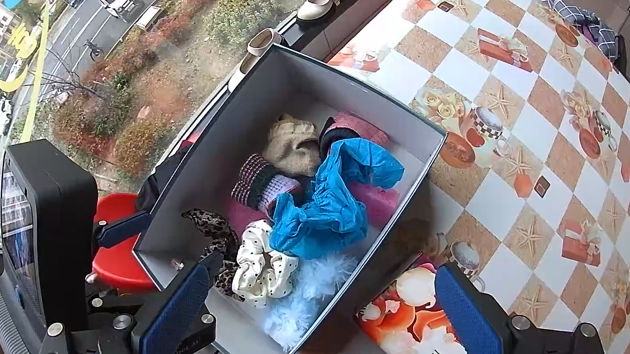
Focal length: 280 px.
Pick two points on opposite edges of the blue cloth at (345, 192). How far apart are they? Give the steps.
True size ≈ 13.1 cm
Edges: (284, 252), (388, 152)
Size in the image = √((388 − 284)² + (252 − 152)²) = 144 px
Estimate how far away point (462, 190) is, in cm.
29.4
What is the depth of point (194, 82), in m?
1.136
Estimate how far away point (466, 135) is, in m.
0.305
